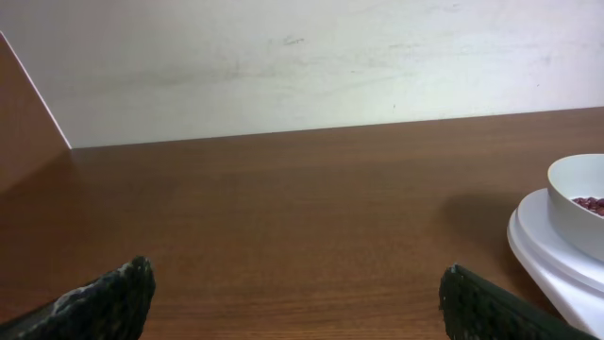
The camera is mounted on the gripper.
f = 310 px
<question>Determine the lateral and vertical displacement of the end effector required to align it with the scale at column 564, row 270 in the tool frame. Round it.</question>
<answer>right: 21 centimetres, down: 11 centimetres</answer>
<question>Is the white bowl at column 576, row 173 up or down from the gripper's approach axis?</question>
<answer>down</answer>
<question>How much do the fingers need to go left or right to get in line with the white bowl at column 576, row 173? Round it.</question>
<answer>right: 26 centimetres</answer>
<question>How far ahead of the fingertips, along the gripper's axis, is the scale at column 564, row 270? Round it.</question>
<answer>approx. 12 centimetres</answer>
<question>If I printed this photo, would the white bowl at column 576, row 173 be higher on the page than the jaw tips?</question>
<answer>yes</answer>
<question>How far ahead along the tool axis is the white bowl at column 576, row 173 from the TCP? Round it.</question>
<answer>approx. 19 centimetres</answer>
